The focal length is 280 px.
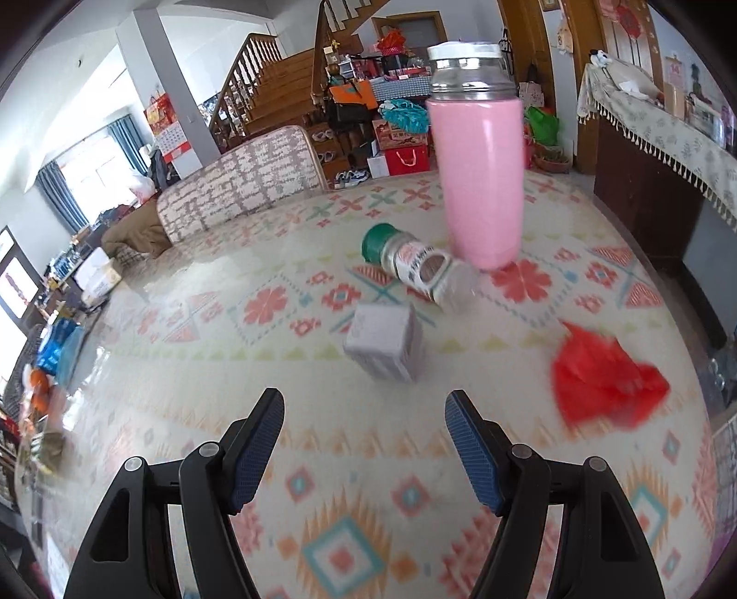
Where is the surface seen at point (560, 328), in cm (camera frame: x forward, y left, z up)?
(17.6, -14.3, -1.9)

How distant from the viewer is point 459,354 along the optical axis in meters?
0.187

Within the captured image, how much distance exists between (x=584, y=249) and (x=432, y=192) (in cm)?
20.9

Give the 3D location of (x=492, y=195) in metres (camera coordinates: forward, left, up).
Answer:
(0.182, -0.089, 0.076)

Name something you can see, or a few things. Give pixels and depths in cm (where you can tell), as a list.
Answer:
- dark sideboard [655,193]
- small grey box [385,346]: 15.0 cm
- red wrapper [605,378]
- green lid [377,244]: 23.9 cm
- tall pink bottle [480,179]: 17.6 cm

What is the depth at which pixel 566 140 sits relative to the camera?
177.1cm

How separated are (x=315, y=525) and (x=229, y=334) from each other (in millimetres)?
205

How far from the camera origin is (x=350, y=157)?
8.109 feet

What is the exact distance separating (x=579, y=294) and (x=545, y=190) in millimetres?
194

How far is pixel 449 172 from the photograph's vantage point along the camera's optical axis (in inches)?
7.49

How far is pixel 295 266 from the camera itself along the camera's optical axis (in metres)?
0.317

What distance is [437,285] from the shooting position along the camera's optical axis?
0.639 feet

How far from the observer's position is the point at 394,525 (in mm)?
120

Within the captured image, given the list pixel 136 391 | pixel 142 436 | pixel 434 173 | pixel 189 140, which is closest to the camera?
pixel 142 436

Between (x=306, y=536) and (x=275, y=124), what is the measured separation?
3.731 metres

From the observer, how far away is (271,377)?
216 mm

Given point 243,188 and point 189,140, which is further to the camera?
point 189,140

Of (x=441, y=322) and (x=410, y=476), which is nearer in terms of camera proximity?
(x=410, y=476)
